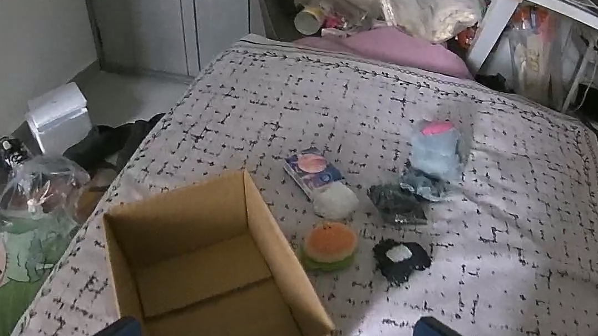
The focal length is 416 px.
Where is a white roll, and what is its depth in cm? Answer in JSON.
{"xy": [336, 202], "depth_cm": 48.6}
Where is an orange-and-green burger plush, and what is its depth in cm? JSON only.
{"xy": [329, 247], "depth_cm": 43.8}
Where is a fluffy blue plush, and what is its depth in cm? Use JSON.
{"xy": [438, 151], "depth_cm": 50.0}
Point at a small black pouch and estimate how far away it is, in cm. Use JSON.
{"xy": [401, 260], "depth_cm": 42.6}
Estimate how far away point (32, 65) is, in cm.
123.8
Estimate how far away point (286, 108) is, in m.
0.638
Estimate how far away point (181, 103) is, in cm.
64.3
